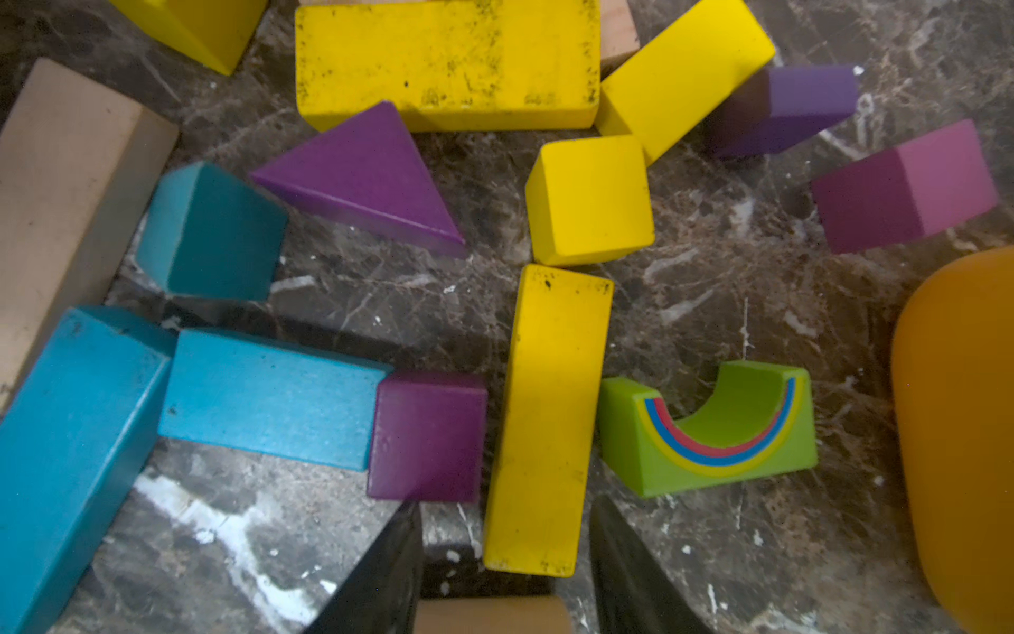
1. Can I get the width of the slim yellow bar at (565,302), in cm? Return JSON.
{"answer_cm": 2.9}
2. Estimate the true distance between the small yellow cube at (586,192) and the slim yellow bar at (565,302). (Unit: cm) Return JSON.
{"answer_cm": 3.2}
